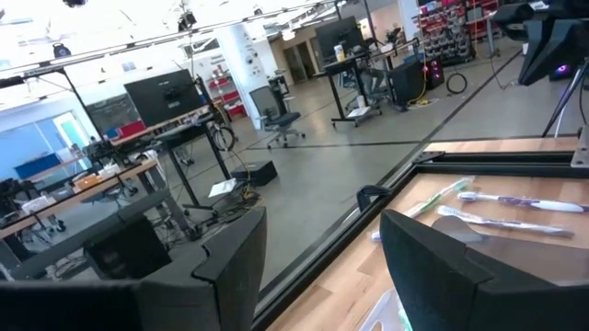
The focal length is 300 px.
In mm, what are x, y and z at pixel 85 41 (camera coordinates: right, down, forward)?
(-3118, -1860, 4333)

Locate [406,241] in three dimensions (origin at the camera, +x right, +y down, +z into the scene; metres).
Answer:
(0.031, 0.021, 0.086)

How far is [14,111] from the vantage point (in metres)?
4.08

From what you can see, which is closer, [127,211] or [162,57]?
[127,211]

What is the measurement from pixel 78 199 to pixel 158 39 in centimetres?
347.5

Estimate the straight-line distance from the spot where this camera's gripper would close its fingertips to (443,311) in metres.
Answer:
0.05

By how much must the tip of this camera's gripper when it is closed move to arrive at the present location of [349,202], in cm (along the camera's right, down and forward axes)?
(42.7, 27.1, 239.8)

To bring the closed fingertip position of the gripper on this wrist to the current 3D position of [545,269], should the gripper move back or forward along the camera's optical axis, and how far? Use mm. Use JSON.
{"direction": "forward", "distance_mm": 262}

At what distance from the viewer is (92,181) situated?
2.41m

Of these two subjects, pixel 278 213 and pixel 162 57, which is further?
pixel 162 57

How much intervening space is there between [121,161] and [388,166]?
2.56 m

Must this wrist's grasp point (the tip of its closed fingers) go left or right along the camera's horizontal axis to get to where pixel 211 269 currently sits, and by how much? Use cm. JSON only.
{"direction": "left", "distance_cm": 2.8}

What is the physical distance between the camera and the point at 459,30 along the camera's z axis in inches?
184.70

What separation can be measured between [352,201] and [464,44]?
12.764 ft

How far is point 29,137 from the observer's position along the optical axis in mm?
4299

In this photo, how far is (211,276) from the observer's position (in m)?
0.06

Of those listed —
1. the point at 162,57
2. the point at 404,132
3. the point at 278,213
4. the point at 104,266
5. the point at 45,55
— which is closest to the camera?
the point at 104,266

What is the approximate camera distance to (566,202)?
1.504 feet

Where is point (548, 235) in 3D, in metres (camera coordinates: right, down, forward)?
(0.356, 0.096, 0.416)

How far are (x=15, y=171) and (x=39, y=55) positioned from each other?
1.68 meters

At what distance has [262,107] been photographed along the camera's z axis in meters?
4.79

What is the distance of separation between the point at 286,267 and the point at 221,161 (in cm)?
180.5

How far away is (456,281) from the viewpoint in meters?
0.06

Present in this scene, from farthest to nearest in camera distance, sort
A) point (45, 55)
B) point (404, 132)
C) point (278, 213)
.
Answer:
point (45, 55) > point (404, 132) > point (278, 213)

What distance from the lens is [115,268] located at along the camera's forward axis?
89.37 inches

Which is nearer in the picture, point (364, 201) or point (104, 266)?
point (364, 201)

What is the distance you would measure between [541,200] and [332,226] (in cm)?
183.9
